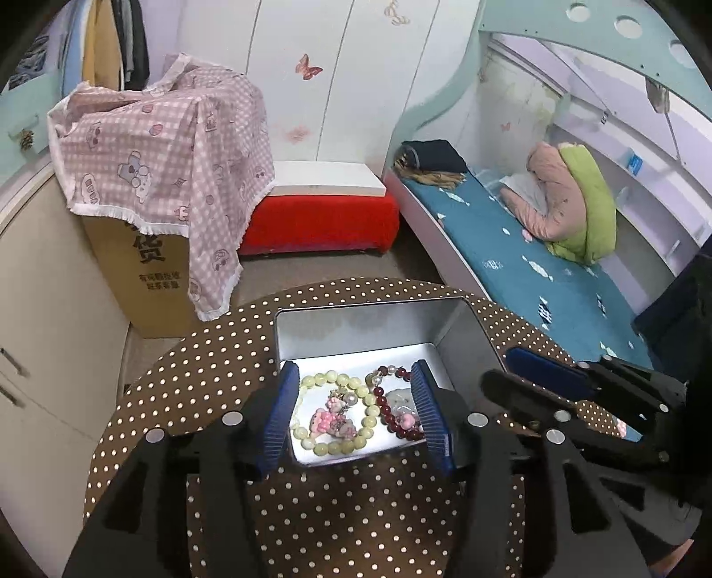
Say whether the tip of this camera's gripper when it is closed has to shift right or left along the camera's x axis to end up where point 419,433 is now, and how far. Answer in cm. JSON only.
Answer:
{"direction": "right", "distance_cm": 4.7}

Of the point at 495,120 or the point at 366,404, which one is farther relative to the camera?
the point at 495,120

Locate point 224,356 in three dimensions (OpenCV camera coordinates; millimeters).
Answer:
(-110, 47, 204)

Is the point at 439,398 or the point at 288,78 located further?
the point at 288,78

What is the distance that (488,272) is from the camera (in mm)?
861

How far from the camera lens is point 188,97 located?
0.38 metres

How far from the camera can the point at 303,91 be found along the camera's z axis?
1.00 metres

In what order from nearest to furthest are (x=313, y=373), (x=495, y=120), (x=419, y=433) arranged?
(x=419, y=433), (x=313, y=373), (x=495, y=120)

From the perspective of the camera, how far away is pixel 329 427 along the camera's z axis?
0.589ft

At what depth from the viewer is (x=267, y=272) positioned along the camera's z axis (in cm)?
124.0

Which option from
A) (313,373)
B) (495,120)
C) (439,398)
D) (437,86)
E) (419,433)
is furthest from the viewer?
(495,120)

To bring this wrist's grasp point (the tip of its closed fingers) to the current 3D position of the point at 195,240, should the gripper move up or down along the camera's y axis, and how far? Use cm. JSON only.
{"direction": "up", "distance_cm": 16.2}

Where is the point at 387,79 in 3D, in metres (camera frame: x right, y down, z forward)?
(0.148, -1.080, 1.032)

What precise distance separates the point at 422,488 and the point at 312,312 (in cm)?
15.1

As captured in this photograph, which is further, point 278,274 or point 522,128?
point 522,128

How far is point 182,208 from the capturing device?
1.655 ft

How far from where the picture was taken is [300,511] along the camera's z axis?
0.456 feet

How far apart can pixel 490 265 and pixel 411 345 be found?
0.79m

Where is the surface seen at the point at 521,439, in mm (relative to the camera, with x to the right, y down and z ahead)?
(51, 44, 67)

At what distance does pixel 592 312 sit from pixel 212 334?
1319 mm

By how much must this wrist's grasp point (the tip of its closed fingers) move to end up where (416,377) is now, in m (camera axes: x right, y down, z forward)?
(0.025, -0.002, -0.020)

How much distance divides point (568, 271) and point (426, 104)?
1.11m

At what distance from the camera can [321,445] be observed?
17.0 centimetres

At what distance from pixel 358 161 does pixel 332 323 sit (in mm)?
1414

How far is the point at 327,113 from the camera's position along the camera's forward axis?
1.12m

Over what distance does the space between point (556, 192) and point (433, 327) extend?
4.423 feet

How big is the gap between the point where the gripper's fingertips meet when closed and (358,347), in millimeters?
90
